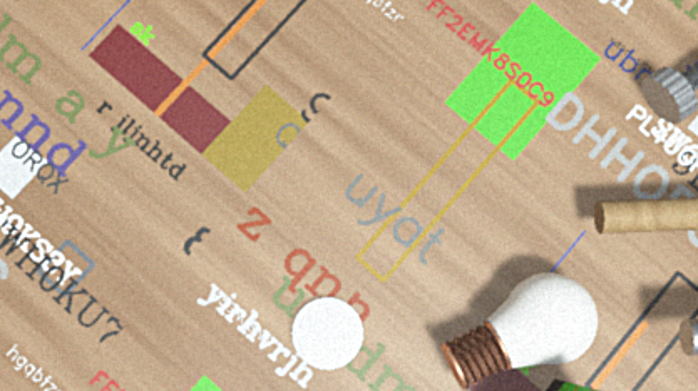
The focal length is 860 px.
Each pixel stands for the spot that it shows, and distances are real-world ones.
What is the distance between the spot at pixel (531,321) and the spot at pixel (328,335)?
67 mm
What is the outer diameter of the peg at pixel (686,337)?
11 mm
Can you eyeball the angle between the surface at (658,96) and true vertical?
0°
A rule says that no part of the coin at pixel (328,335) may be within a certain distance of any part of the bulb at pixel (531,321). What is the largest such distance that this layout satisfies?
27 mm
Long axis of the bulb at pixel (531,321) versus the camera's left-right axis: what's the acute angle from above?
26°
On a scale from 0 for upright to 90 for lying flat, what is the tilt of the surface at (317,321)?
90°
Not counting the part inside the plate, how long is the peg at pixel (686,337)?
49 mm
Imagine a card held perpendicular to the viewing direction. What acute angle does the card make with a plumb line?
82°
